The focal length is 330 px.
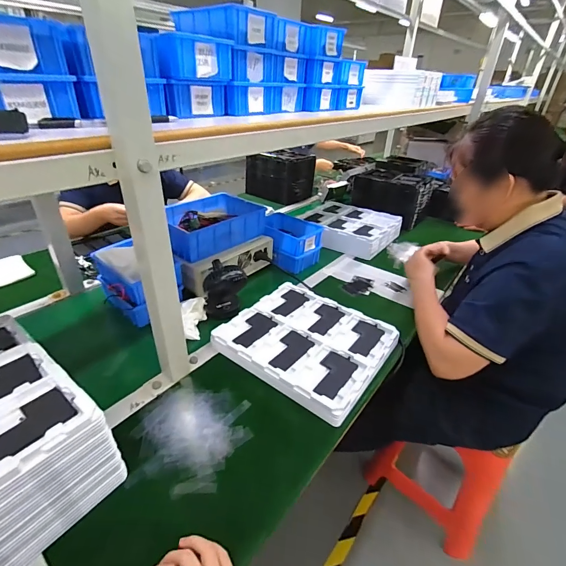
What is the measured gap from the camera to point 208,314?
77.6 centimetres

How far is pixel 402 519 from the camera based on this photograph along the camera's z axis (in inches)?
37.11

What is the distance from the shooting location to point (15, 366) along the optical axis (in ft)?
1.52

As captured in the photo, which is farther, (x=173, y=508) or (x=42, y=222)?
(x=42, y=222)

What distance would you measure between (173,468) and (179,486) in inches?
1.13

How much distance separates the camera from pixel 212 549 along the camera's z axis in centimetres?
38.2

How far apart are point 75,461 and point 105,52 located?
477 millimetres

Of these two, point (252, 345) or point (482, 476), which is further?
point (482, 476)

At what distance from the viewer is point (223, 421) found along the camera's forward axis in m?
0.55

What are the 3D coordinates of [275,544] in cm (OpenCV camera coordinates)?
(-2.2, 76.7, 95.4)

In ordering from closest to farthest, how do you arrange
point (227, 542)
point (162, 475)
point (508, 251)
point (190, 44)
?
point (227, 542) → point (162, 475) → point (190, 44) → point (508, 251)

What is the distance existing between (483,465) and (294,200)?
1171mm

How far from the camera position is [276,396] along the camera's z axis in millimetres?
594

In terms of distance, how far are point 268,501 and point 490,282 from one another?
52.4 cm

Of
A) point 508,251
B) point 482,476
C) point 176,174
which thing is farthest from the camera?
point 176,174

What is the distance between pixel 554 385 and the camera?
706mm

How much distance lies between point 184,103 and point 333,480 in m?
1.17

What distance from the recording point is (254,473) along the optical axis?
487 millimetres

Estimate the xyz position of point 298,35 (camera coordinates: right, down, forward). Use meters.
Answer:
(0.035, -0.568, 0.748)

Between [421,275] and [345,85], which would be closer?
[421,275]

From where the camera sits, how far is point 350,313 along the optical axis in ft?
2.52

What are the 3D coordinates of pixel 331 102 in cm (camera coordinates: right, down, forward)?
(13.6, -50.6, 91.4)

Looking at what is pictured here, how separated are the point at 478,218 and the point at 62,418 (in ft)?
2.64
